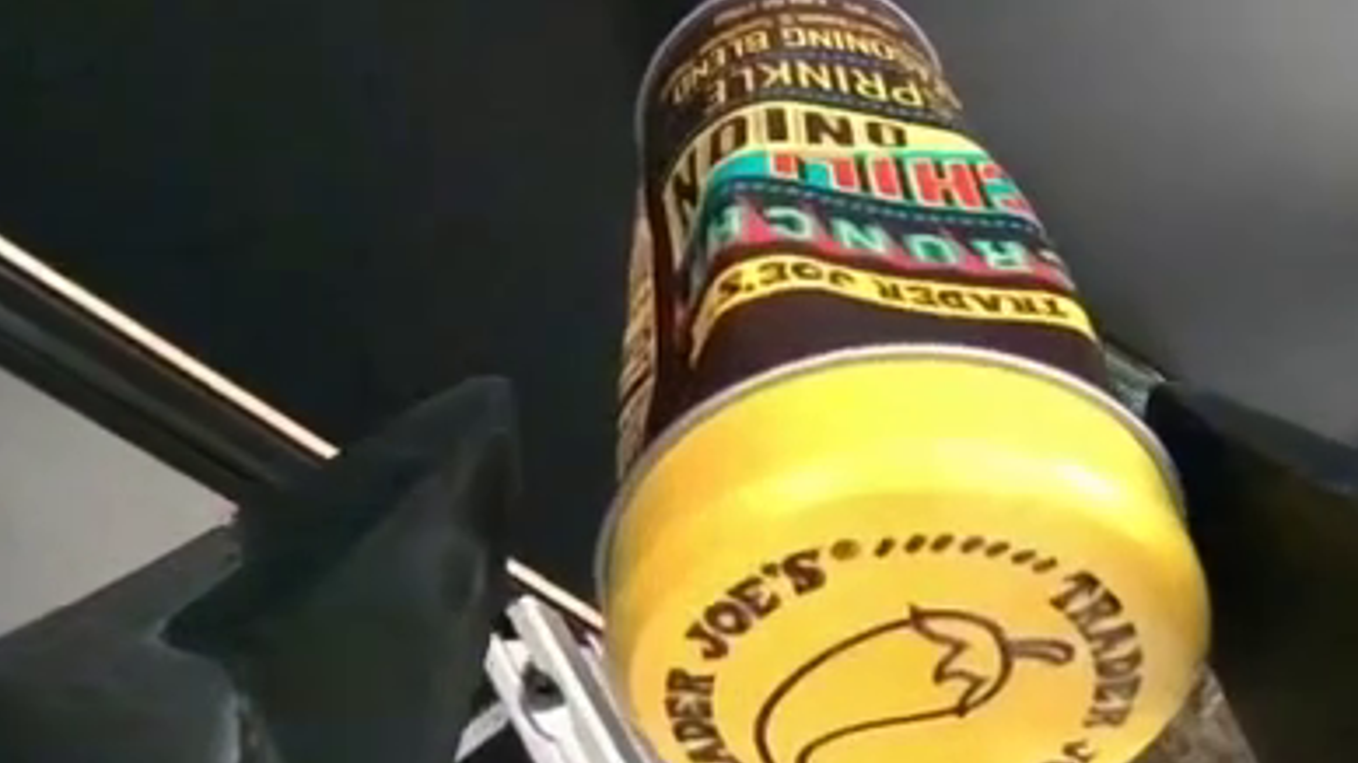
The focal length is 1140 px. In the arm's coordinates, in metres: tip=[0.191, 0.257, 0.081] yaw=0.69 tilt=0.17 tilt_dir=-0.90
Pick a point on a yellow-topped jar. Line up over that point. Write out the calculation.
Yellow-topped jar: pixel (897, 614)
Going straight down, the gripper lands at: (846, 428)
Offset right in the picture ≈ 0.002 m
Offset up in the picture ≈ 0.007 m, after correcting for the viewing angle (in raw pixels, the point is below the landing spot)
Picture right, in the arm's axes = (cos(yaw), sin(yaw)) = (cos(0.69), sin(0.69)) = (0.771, 0.637)
Picture up, in the arm's axes = (-sin(yaw), cos(yaw)) = (-0.637, 0.771)
Move = offset right × picture right + offset up × picture up = 0.002 × (0.771, 0.637) + 0.007 × (-0.637, 0.771) = (-0.003, 0.007) m
Target = tip + move = (0.191, 0.257) + (-0.003, 0.007) = (0.188, 0.264) m
Distance to move = √((-0.003)² + 0.007²) = 0.008 m
Already lined up (within 0.02 m)? 0.008 < 0.02, so yes
